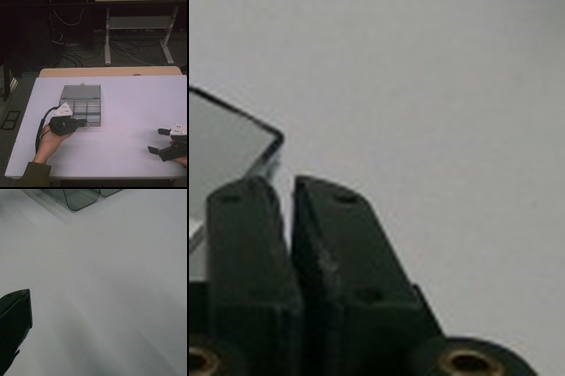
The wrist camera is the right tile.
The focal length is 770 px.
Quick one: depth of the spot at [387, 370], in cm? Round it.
8 centimetres
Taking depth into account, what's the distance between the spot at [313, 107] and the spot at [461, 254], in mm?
68 millimetres
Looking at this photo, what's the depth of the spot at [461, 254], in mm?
230 millimetres
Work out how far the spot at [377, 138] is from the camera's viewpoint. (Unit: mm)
250 millimetres
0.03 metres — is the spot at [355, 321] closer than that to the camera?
No
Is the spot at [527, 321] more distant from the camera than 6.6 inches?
Yes
